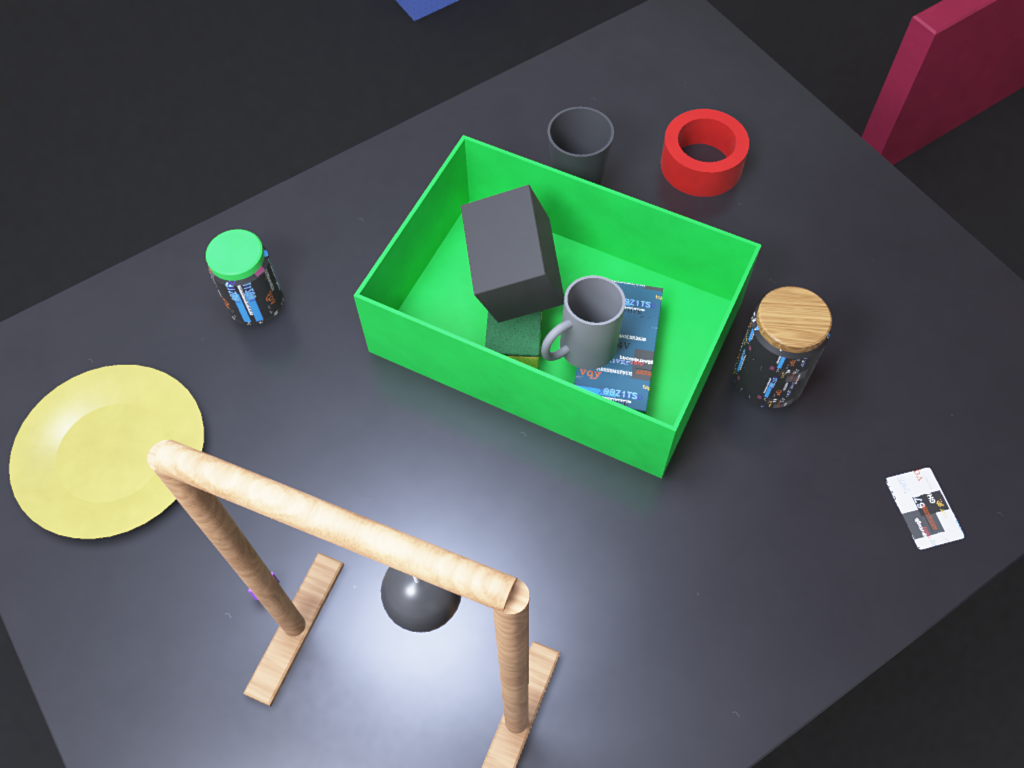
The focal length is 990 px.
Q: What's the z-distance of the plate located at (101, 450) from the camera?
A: about 113.3 cm
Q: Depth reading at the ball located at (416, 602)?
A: about 66.6 cm
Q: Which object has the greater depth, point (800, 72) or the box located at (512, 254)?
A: point (800, 72)
